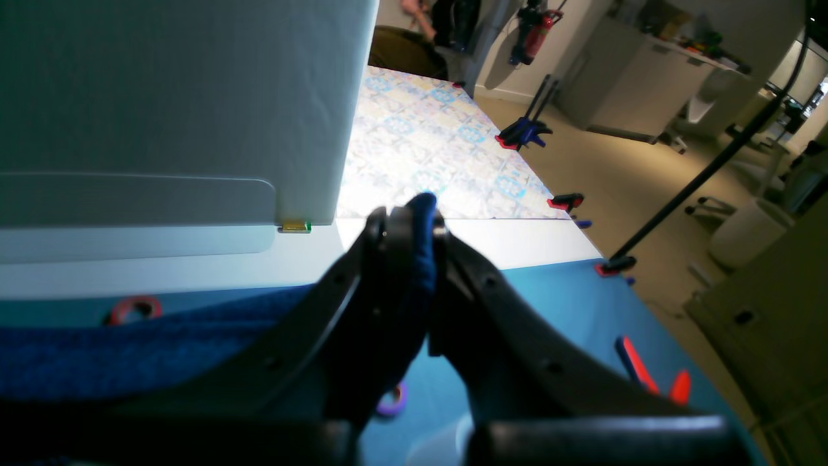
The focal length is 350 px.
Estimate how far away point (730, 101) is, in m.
3.189
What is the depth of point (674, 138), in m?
3.301
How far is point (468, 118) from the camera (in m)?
1.130
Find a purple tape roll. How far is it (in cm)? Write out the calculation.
Pixel: (392, 408)
Edge pixels: (382, 415), (407, 390)
Size in pixels = sqrt((407 - 382)**2 + (415 - 390)**2) = 35 px
Physical size ~ 4.3 cm
Depth = focal length * physical size / size in pixels = 350 * 4.3 / 35 = 43.0 cm
